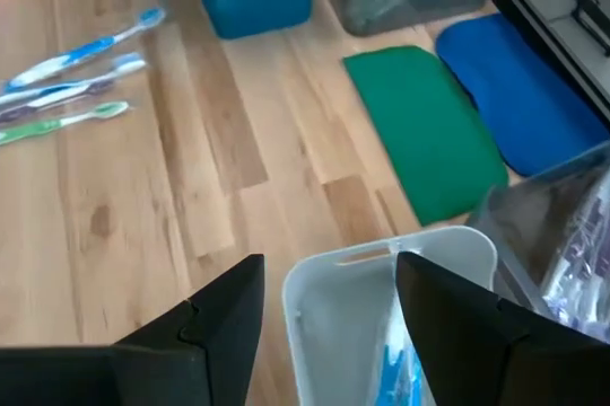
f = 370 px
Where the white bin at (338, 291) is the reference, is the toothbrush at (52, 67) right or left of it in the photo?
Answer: left
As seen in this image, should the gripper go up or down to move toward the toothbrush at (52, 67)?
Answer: up
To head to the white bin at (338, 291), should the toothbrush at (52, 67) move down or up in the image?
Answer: down
